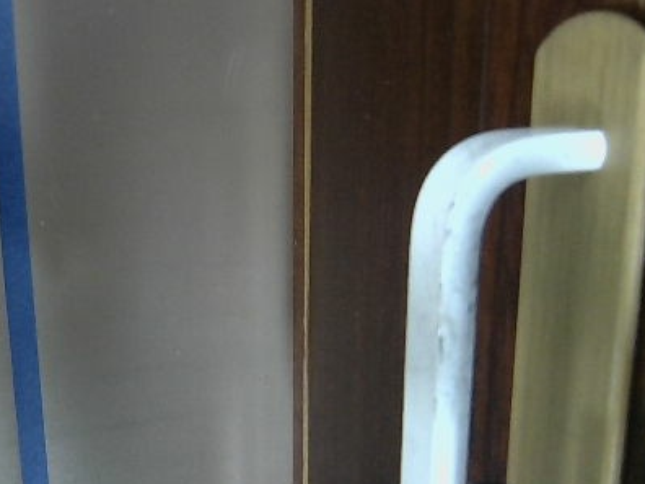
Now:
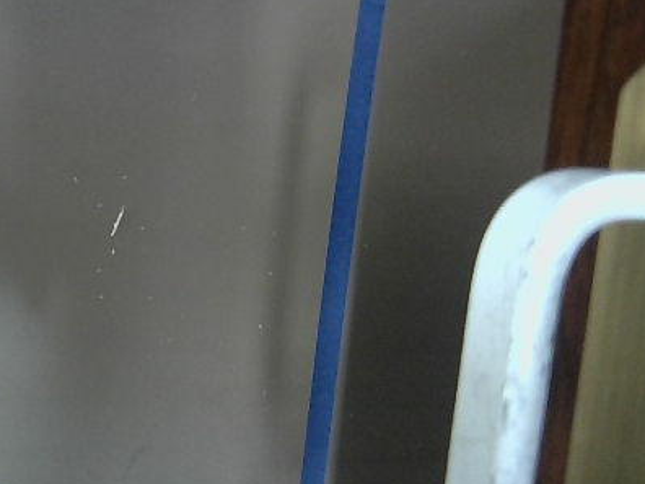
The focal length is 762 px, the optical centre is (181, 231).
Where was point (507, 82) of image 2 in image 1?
[167, 38]
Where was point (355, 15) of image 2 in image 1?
out of view
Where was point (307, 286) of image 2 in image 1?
out of view
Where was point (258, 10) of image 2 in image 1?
out of view
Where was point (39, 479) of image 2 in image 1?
out of view
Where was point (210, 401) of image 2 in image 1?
out of view
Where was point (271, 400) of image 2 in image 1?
out of view
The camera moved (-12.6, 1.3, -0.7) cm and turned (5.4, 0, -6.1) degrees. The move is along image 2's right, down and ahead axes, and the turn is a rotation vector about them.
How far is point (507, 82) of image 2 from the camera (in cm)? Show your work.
Same point in image 1: (167, 38)
Lens distortion: small
With the camera's turn undone = (167, 38) rotated by (-5.4, 0, 6.1) degrees = (184, 112)
Disparity in x = 184 - 507 = -323 px
Pixels from centre = 184 - 181 = 3 px
Depth = (focal length · move right - pixels from centre · move ahead) / disparity = (762 · (-12.6) - 3 · (-0.7)) / (-323) = (-9601.2 - (-2.1)) / (-323) = -9599.1 / (-323) = 29.7 cm
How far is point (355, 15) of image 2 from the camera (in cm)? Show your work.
Same point in image 1: out of view, so can't triangulate
Depth by eye ≈ 27.7 cm
